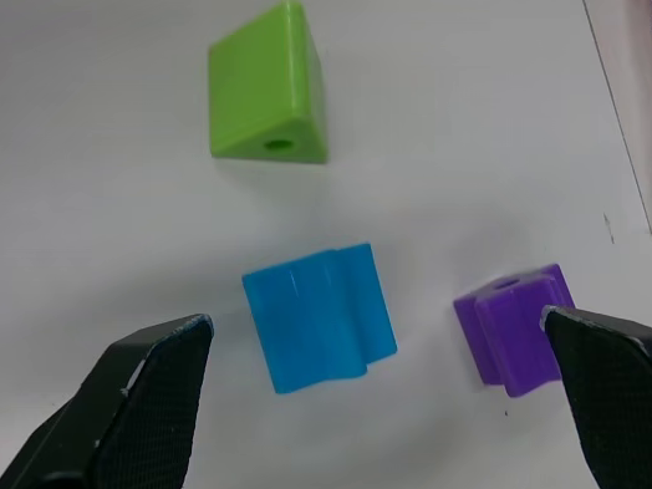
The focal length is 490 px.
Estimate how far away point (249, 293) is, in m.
0.113
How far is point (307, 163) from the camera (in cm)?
13.8
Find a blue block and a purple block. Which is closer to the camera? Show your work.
Blue block: pixel (319, 306), depth ≈ 11.2 cm
Purple block: pixel (500, 312), depth ≈ 13.4 cm
Depths: 11.2 < 13.4
Answer: blue block
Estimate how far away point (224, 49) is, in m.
0.127
